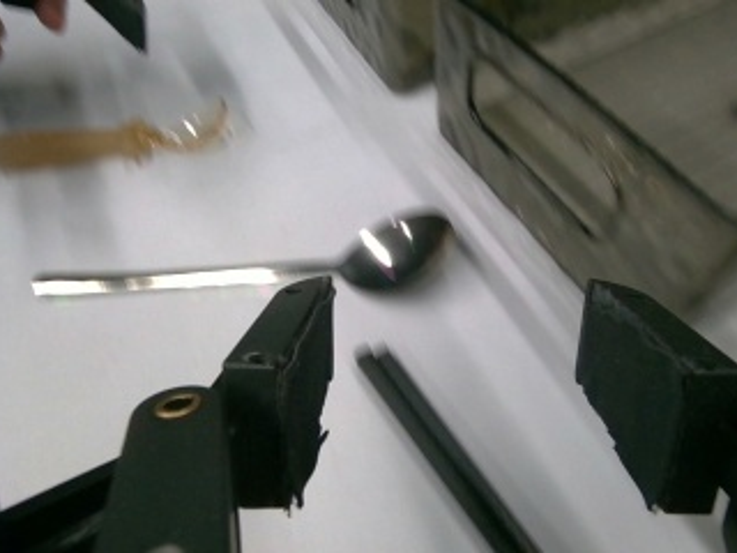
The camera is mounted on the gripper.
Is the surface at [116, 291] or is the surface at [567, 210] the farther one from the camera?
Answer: surface at [116, 291]
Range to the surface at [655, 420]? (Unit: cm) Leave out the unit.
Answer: 7.1
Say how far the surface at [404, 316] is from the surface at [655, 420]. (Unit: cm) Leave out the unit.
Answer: 12.9
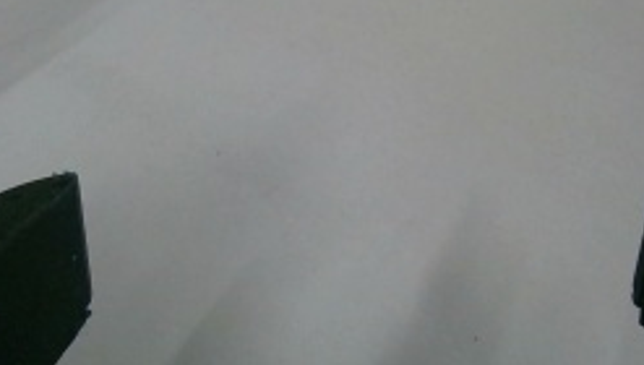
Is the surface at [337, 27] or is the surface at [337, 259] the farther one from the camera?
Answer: surface at [337, 27]
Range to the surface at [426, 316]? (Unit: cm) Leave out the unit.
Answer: 14.0
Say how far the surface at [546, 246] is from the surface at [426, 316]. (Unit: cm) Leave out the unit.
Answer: 4.3
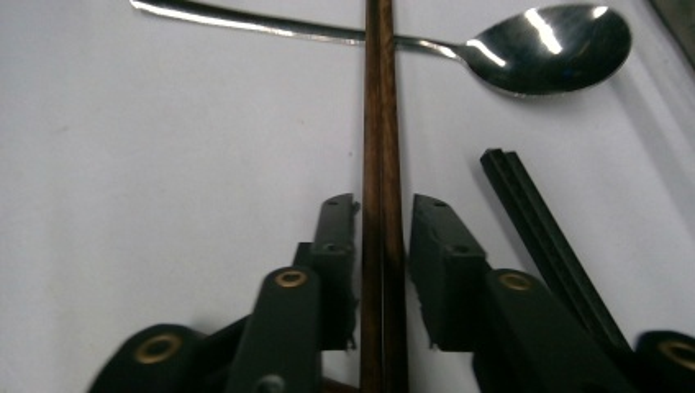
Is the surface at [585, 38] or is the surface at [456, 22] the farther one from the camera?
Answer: surface at [456, 22]
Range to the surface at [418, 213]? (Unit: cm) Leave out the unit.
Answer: 8.5
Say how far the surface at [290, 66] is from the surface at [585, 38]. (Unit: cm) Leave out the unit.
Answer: 10.2
